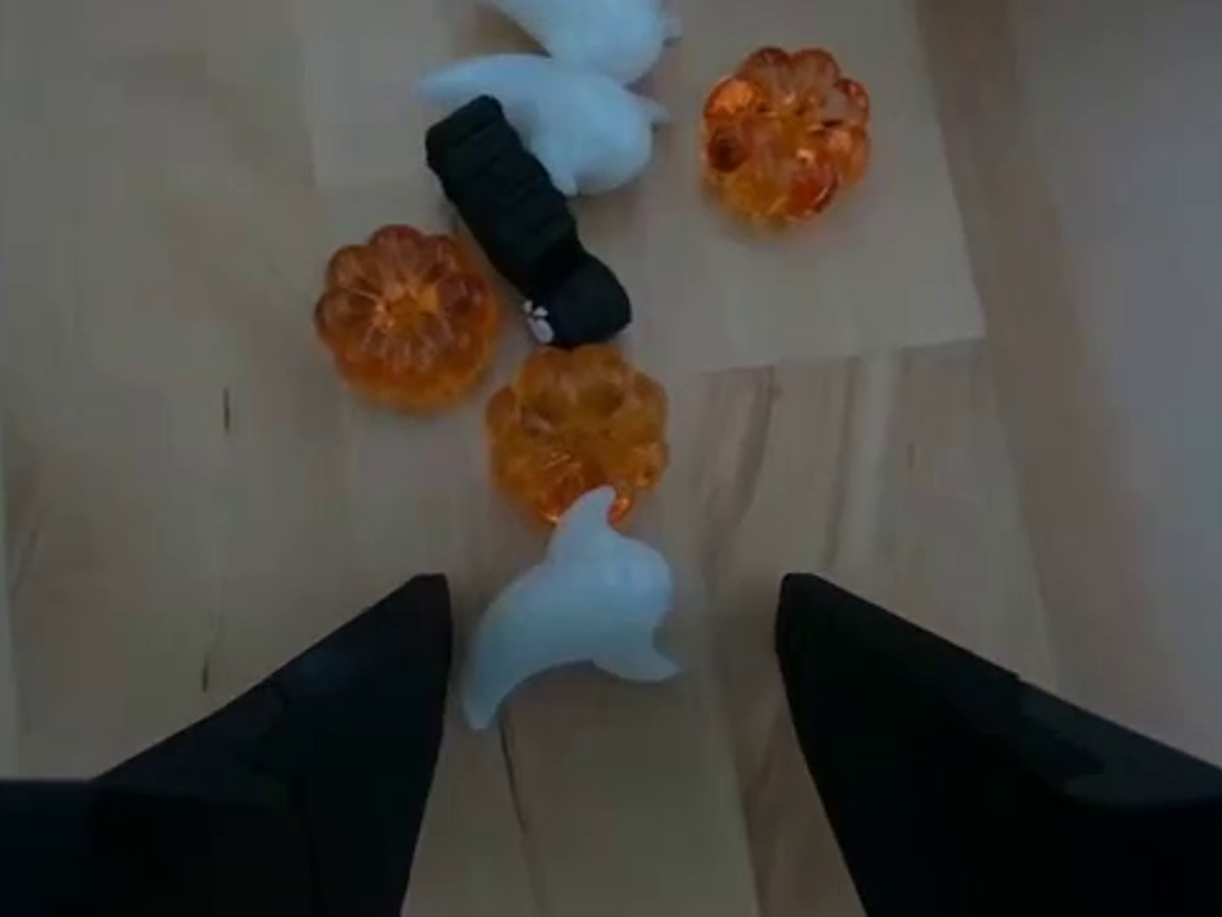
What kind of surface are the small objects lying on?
A light wooden surface

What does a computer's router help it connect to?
A network, such as the internet

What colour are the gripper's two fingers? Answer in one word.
Black

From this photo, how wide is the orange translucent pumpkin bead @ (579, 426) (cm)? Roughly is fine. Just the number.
2

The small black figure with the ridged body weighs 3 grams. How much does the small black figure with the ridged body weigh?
The small black figure weighs 3 grams.

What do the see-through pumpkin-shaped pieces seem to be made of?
Clear plastic or resin

